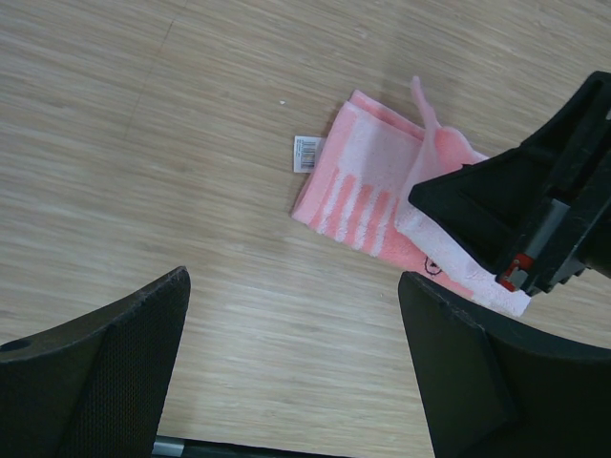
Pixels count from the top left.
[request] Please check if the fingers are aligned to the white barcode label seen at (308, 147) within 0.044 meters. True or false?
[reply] False
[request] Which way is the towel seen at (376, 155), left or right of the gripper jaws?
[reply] From what I can see, right.
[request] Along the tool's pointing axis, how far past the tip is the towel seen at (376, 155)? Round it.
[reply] Around 18 centimeters to go.
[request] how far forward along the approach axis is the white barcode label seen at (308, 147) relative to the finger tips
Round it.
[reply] Around 18 centimeters to go.
